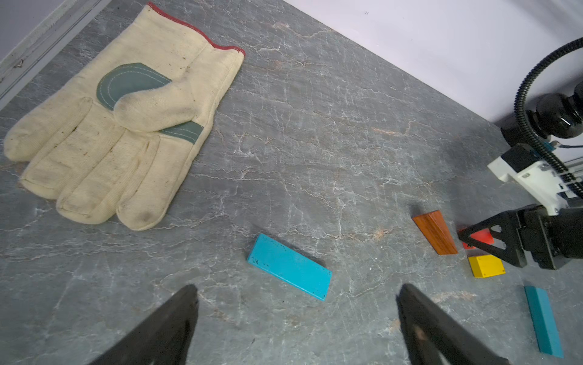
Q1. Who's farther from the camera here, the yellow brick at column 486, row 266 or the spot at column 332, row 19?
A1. The farther one is the spot at column 332, row 19.

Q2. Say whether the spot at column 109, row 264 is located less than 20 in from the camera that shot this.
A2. Yes.

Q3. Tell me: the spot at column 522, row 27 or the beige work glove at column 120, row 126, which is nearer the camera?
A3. That would be the beige work glove at column 120, row 126.

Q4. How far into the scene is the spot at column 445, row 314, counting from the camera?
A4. Close to 3.0 in.

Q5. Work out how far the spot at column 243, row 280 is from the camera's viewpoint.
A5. Around 8.2 in.

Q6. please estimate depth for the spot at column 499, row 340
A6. 11.7 in, roughly.

